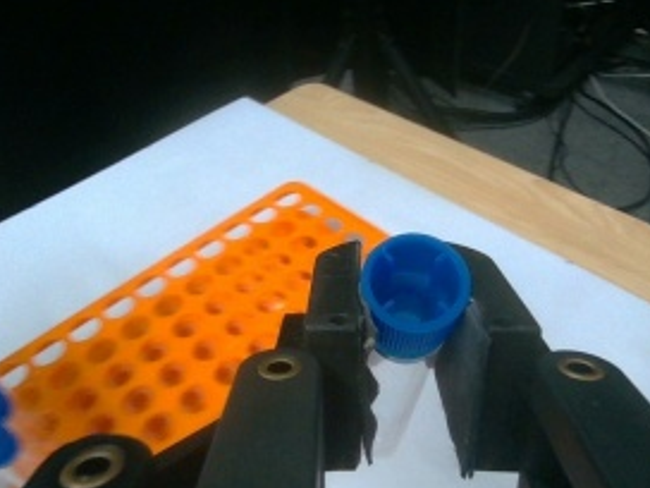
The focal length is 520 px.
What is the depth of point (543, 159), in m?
1.497
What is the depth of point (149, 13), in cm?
109.2
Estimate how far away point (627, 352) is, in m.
0.315
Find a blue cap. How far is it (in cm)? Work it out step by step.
Pixel: (417, 278)
Edges: (415, 235), (415, 357)
Apparent size = 357 - 235 = 122 px
Real size ≈ 2.0 cm
Distance = focal length * real size / apparent size = 520 * 2.0 / 122 = 8.5 cm
